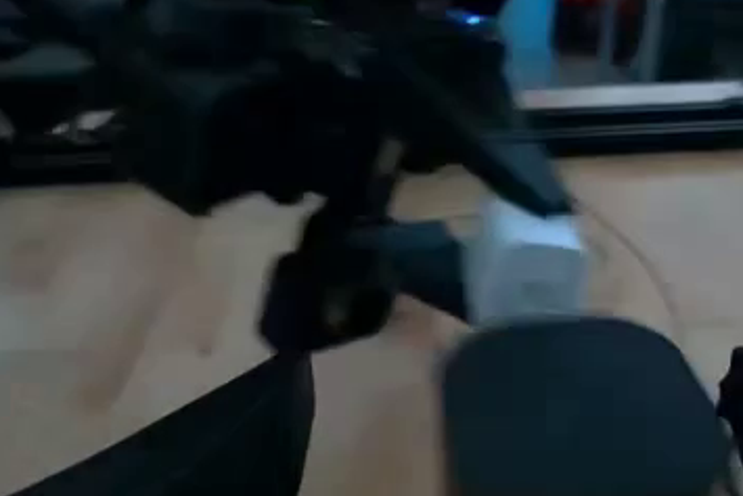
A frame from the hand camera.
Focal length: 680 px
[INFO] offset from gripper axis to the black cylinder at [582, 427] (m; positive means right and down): [+0.01, +0.02]
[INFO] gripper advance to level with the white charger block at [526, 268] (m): 0.09
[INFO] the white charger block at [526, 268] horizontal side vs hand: right
